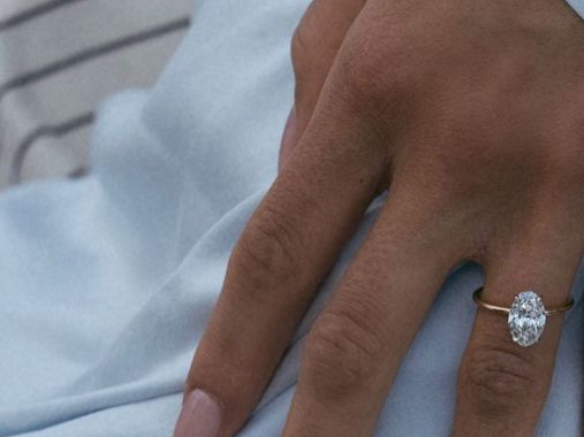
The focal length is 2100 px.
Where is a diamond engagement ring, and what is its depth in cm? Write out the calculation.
Pixel: (523, 314)
Endpoints: (473, 301), (568, 311)
Span in pixels = sqrt((568 - 473)^2 + (311 - 301)^2) = 96 px
True span ≈ 1.8 cm
Depth = focal length * true span / span in pixels = 2100 * 1.8 / 96 = 39.4 cm
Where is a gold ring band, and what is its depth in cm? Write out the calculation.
Pixel: (509, 305)
Endpoints: (473, 301), (573, 305)
Span in pixels = sqrt((573 - 473)^2 + (305 - 301)^2) = 100 px
True span ≈ 1.9 cm
Depth = focal length * true span / span in pixels = 2100 * 1.9 / 100 = 39.9 cm
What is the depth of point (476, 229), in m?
0.400
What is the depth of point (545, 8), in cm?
39.2
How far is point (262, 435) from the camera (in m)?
0.413
